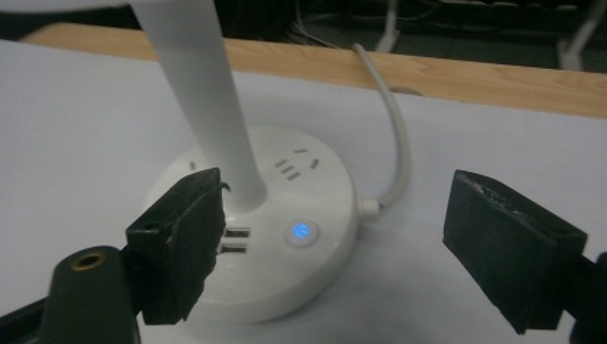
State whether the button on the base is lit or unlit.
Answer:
The button is lit.
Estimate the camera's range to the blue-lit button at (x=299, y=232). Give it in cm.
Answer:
14.9 centimeters
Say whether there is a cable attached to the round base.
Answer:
Yes, a cable runs from the side of the round base.
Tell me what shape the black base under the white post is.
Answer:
The base is actually white, and it is round.
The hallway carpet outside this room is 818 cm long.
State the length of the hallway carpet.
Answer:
818 cm
